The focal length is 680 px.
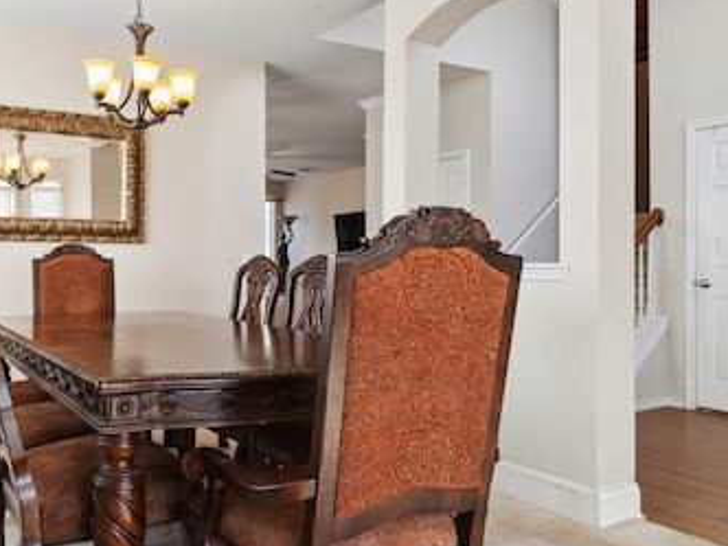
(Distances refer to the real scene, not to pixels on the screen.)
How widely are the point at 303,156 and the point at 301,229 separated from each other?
85.6 inches

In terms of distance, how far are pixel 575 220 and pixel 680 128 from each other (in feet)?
9.41

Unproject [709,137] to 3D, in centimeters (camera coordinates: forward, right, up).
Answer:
(519, 229, 93)

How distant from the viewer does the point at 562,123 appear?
301cm

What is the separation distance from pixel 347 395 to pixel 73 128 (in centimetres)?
384

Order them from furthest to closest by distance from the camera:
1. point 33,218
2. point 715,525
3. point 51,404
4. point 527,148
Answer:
point 527,148
point 33,218
point 715,525
point 51,404

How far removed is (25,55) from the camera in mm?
4139

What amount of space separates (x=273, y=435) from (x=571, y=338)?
131 centimetres

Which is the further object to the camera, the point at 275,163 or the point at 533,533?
the point at 275,163

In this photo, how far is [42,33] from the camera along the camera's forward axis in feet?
13.8

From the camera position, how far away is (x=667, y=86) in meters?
5.40

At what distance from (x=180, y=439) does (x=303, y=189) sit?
9.87 metres

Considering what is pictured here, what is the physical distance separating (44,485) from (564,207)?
2.29 metres

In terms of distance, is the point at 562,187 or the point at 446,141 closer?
the point at 562,187

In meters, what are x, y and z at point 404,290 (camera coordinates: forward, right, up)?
(1.25, 0.06, -0.03)

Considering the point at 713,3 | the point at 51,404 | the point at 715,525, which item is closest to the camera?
the point at 51,404

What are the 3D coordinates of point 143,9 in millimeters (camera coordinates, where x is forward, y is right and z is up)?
(4104, -1381, 1648)

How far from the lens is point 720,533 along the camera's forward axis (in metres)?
2.77

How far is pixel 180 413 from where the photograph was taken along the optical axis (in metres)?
1.45

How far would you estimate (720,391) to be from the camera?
16.8 ft

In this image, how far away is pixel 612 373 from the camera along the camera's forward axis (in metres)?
2.91

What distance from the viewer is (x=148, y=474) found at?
166cm

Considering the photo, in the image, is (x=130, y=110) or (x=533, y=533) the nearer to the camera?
(x=533, y=533)
